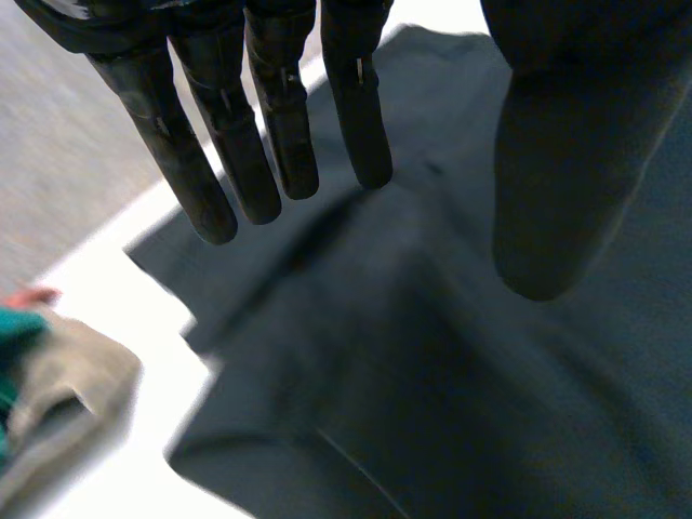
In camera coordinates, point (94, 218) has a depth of 66 cm.
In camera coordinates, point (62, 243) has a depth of 65 cm.
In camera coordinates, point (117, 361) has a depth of 30 cm.
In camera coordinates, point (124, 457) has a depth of 27 cm.
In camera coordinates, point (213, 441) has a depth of 25 cm.
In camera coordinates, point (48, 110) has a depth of 60 cm.
